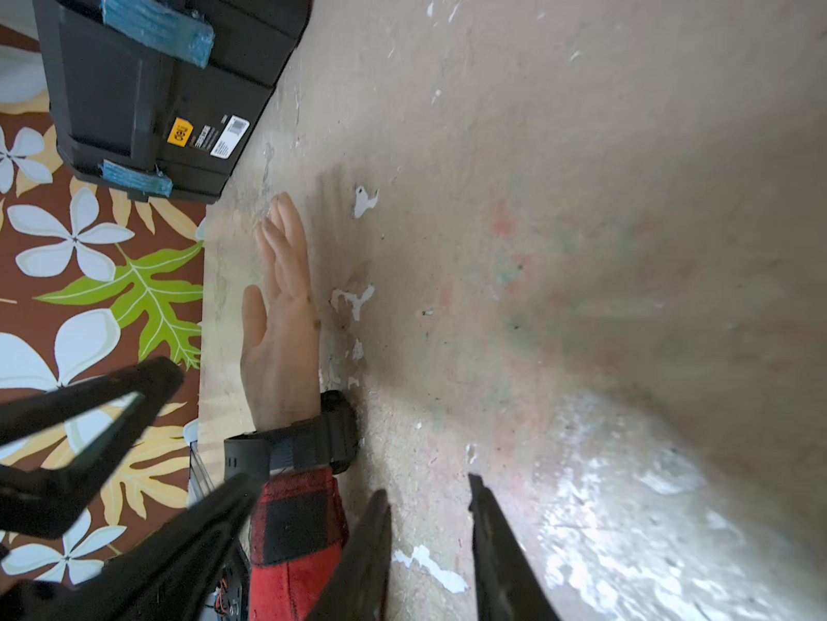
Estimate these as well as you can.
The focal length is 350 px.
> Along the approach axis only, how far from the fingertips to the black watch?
91 millimeters
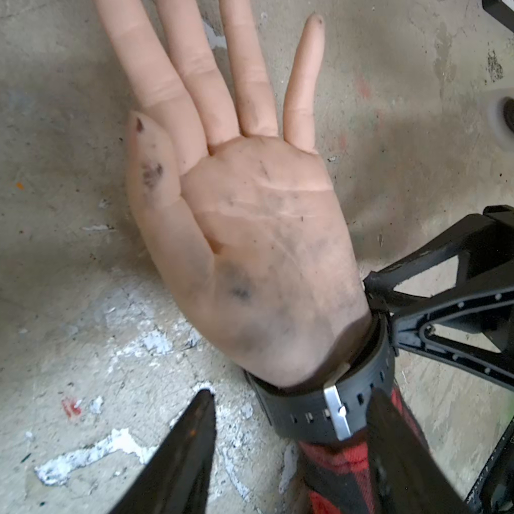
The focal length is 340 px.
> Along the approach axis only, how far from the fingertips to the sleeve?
25 millimeters
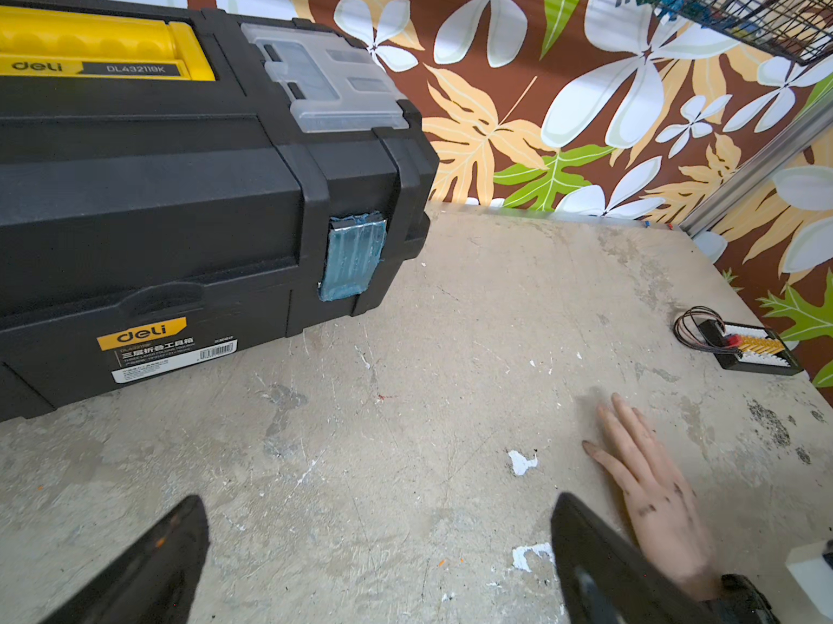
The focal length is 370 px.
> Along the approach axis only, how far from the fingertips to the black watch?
78 millimeters
